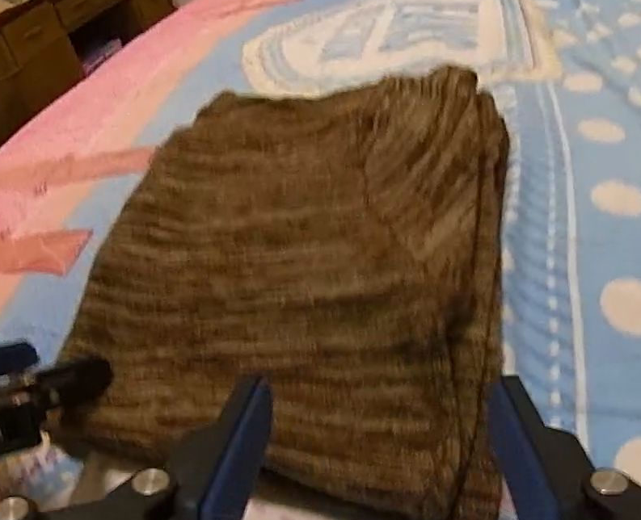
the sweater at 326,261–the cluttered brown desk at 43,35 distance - 69 inches
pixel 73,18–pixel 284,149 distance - 72 inches
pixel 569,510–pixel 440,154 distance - 7 inches
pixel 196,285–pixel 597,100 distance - 11 inches
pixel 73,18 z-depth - 62 inches
